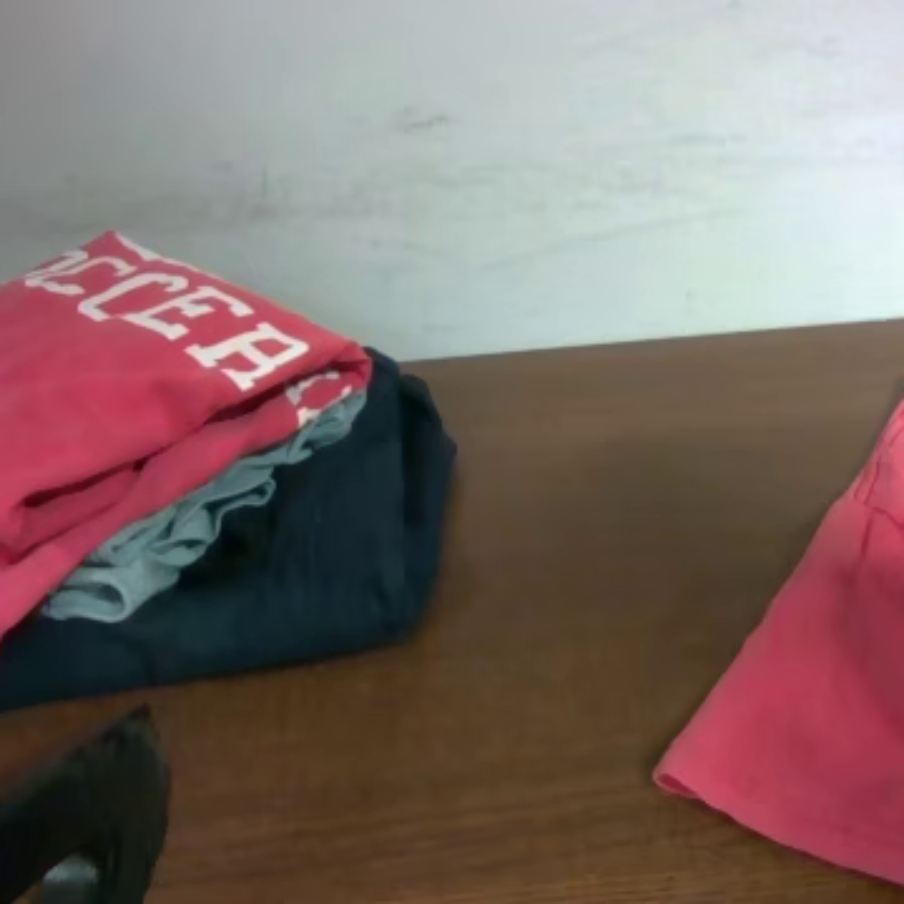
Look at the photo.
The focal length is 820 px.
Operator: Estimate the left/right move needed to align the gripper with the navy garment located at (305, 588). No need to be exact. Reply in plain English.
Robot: 108 millimeters to the left.
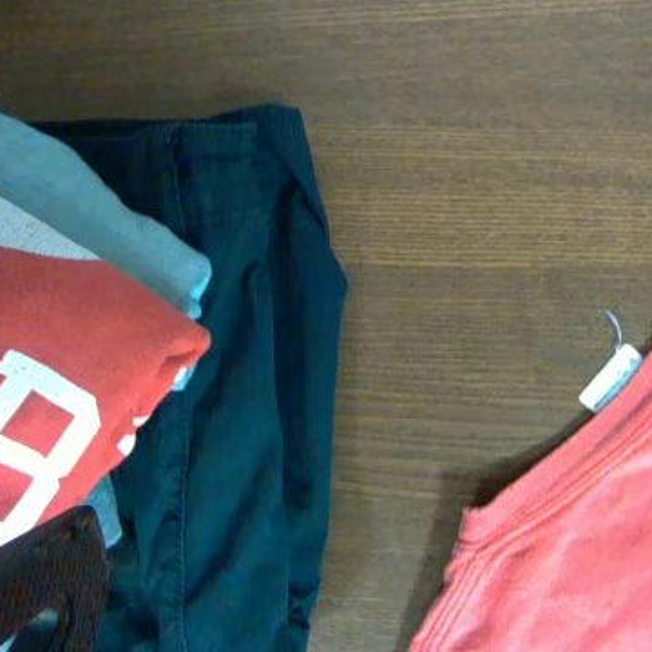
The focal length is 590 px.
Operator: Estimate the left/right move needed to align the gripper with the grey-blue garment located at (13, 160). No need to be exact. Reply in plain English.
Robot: 136 millimeters to the left.
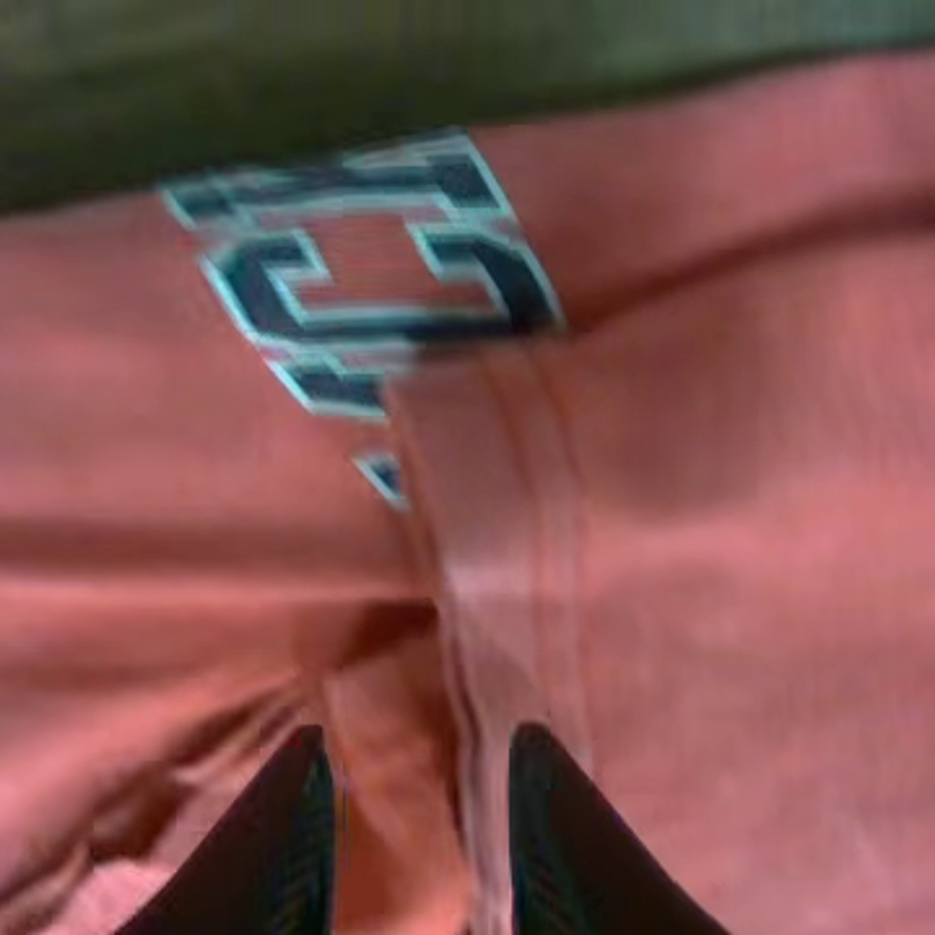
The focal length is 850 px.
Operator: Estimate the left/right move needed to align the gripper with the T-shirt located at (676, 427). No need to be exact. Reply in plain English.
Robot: 37 millimeters to the right.
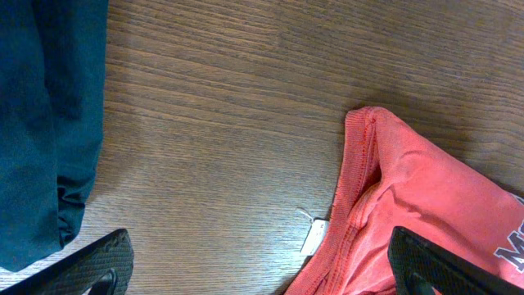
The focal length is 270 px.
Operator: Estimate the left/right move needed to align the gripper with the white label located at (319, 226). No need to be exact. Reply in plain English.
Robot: 43 millimeters to the right.
